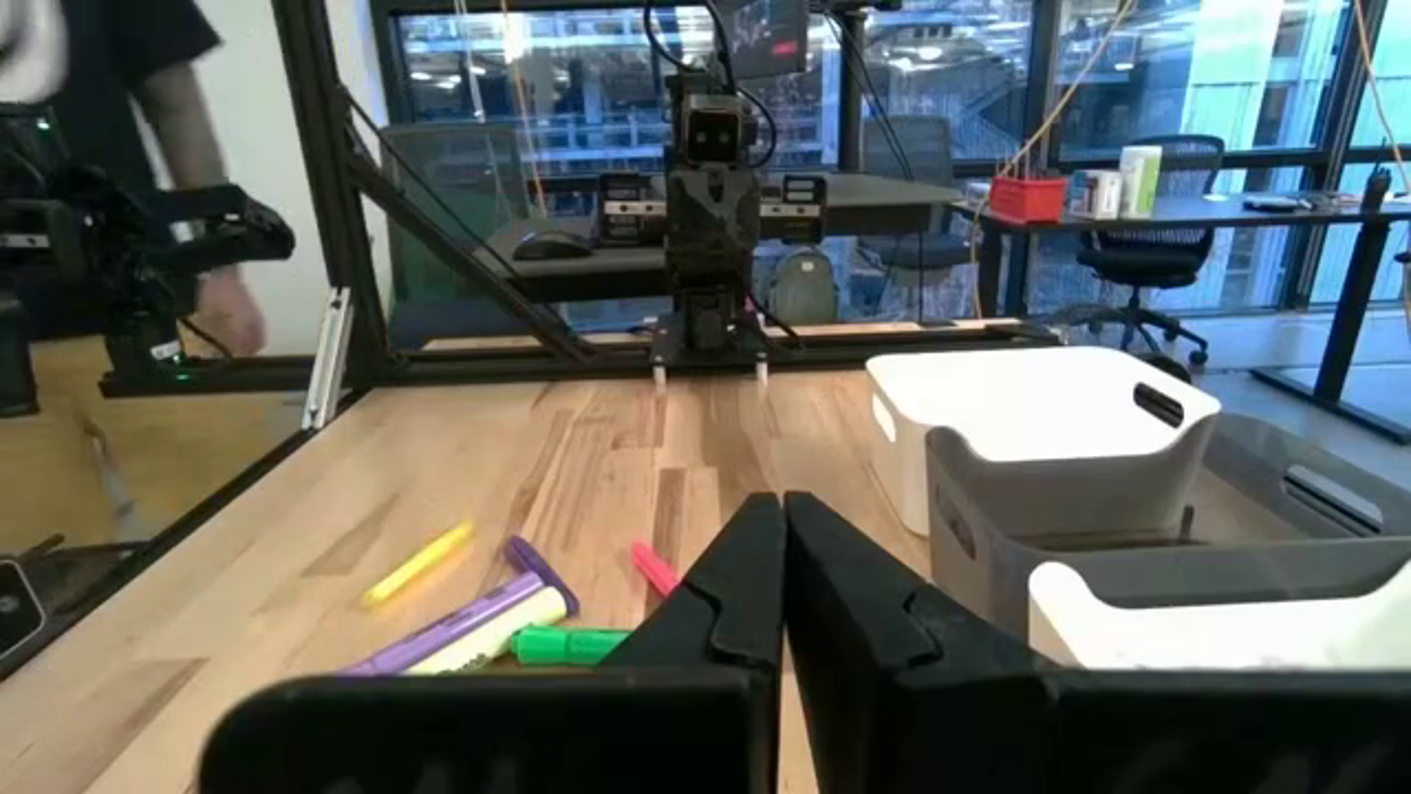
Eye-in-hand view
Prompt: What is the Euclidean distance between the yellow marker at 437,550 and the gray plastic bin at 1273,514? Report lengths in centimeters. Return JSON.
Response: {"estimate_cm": 48.5}

